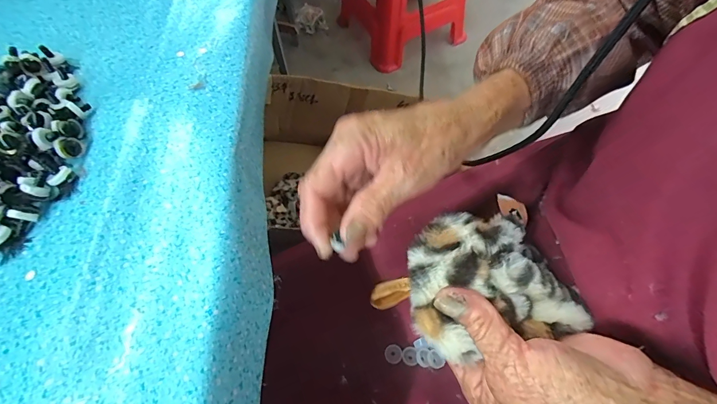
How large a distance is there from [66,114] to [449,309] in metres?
0.26

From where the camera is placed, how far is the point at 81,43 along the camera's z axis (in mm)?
285

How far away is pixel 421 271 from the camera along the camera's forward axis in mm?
226

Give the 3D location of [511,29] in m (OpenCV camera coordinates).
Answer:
(0.119, -0.134, 0.285)

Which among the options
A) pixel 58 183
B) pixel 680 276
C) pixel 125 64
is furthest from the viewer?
pixel 125 64

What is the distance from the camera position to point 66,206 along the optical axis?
0.683 feet

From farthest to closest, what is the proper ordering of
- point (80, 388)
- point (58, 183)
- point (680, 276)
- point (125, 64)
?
1. point (125, 64)
2. point (58, 183)
3. point (680, 276)
4. point (80, 388)

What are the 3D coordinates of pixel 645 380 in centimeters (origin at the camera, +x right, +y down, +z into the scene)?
(13.6, 8.4, 17.3)

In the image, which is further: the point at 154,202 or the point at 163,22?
the point at 163,22

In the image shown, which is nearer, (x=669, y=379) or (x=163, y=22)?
(x=669, y=379)

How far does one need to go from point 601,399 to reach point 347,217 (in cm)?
15.4

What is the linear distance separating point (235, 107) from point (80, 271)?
0.13 metres

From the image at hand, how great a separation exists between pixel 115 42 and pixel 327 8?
52.97 inches

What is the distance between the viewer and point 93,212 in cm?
20.2

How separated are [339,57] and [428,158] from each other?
1.26 metres

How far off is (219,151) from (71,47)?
0.564ft

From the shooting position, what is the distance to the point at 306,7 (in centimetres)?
142.0

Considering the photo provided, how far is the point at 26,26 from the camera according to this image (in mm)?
299

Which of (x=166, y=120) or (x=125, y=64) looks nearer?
(x=166, y=120)

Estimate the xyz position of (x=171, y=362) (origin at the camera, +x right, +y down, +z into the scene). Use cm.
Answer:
(-8.5, 7.3, 16.7)

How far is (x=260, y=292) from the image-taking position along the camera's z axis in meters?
0.20

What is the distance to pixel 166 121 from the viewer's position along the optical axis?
233mm

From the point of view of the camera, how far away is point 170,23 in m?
0.29
